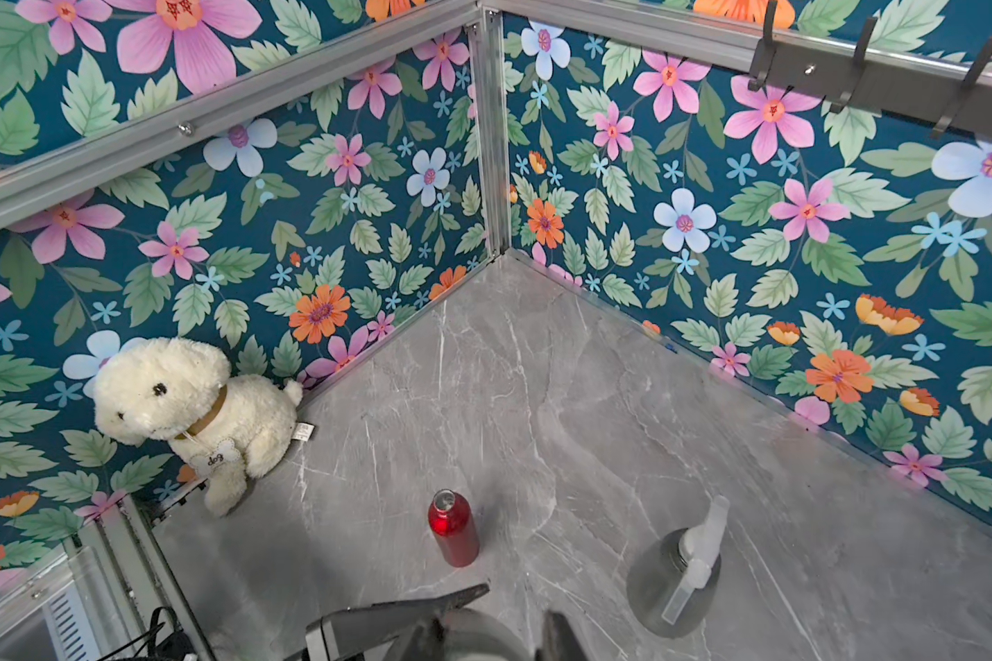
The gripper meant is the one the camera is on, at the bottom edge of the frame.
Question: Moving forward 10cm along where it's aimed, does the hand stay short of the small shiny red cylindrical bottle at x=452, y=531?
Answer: Yes

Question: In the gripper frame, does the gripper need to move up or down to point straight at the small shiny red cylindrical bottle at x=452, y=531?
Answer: Down

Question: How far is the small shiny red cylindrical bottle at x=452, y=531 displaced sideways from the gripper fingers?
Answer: Left 2.9cm

